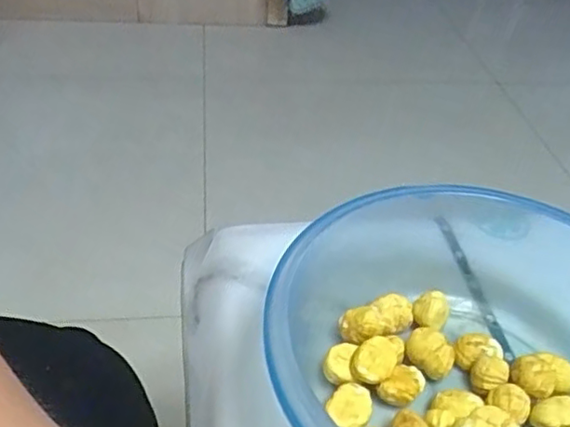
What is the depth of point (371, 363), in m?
0.336
